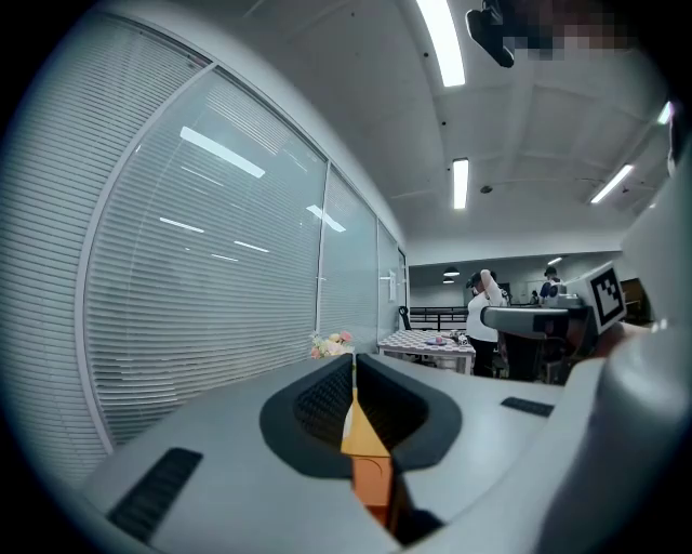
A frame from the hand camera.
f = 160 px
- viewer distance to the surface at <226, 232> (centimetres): 58
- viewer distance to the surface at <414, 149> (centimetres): 212
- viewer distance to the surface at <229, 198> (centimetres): 59
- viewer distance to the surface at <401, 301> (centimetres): 315
